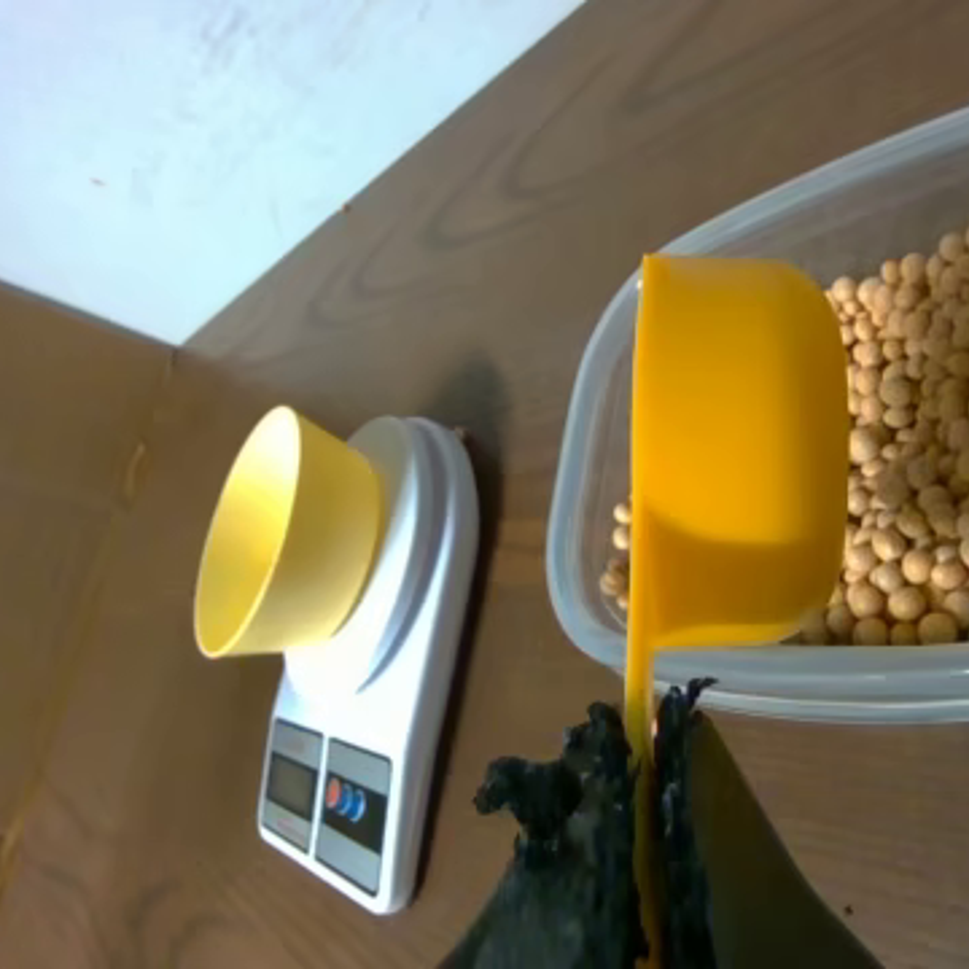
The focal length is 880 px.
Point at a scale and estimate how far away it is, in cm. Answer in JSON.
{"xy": [362, 701], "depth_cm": 39.6}
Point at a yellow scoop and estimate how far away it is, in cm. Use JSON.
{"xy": [738, 351], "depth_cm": 10.8}
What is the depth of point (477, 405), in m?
0.450
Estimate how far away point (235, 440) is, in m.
0.785
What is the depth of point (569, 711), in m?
0.321
